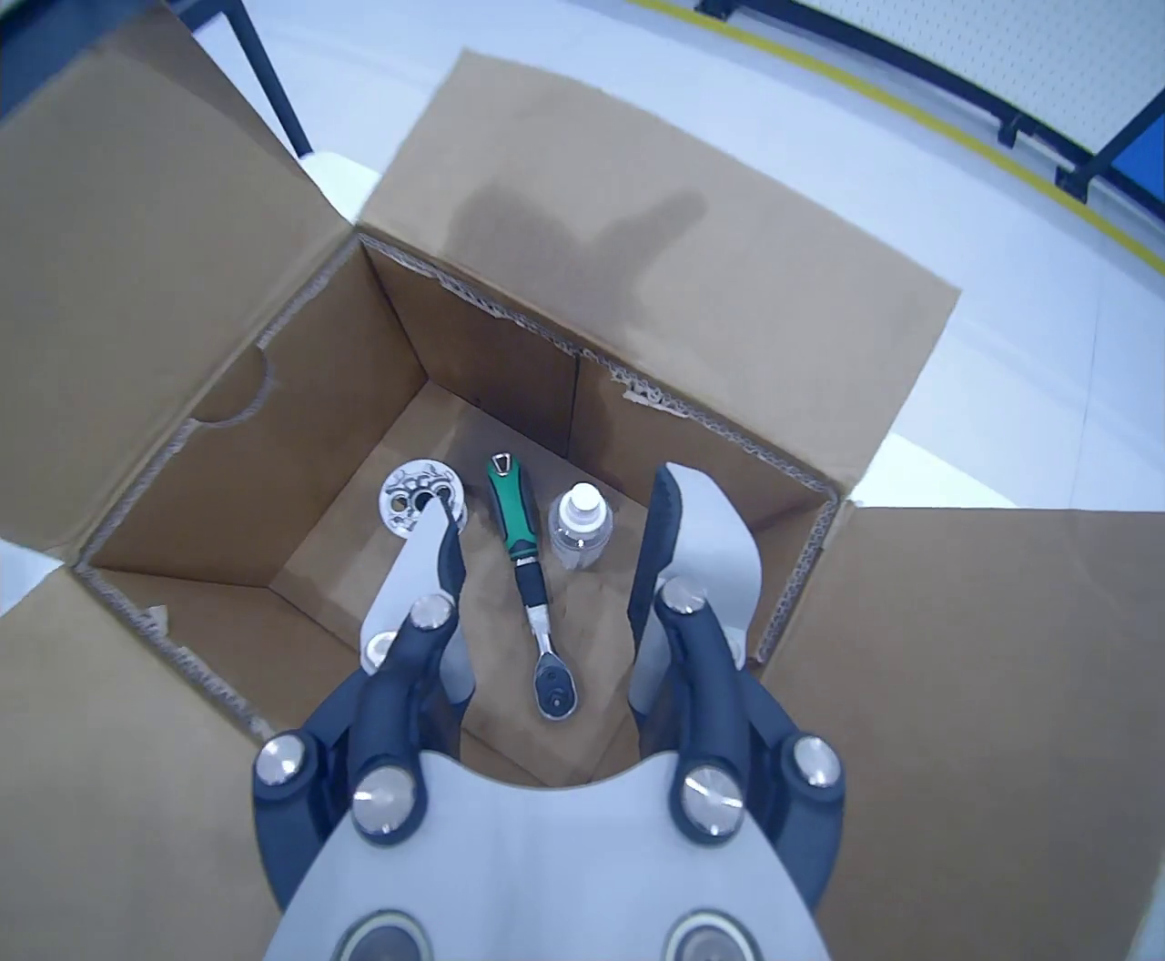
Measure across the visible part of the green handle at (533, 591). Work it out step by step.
Real size ≈ 20.1 cm
Edge pixels: (504, 452), (561, 720)
Size in pixels = sqrt((561 - 504)^2 + (720 - 452)^2) = 274 px
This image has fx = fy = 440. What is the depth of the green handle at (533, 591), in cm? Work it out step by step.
Distance = focal length * real size / size in pixels = 440 * 20.1 / 274 = 32.3 cm
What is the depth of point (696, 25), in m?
1.60
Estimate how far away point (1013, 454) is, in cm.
110.0
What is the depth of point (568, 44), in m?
1.54
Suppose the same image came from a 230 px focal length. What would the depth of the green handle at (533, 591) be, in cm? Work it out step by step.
Distance = focal length * real size / size in pixels = 230 * 20.1 / 274 = 16.9 cm
